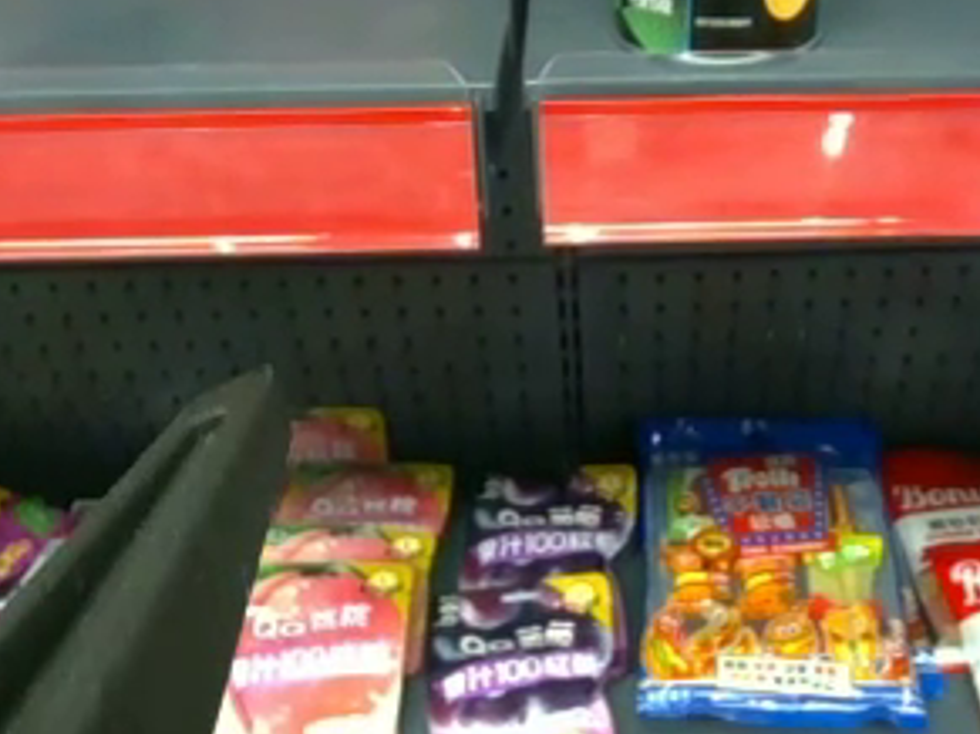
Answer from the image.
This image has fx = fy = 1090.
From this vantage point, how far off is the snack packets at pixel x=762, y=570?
66.2 centimeters

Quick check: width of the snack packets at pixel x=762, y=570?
15.2 centimeters

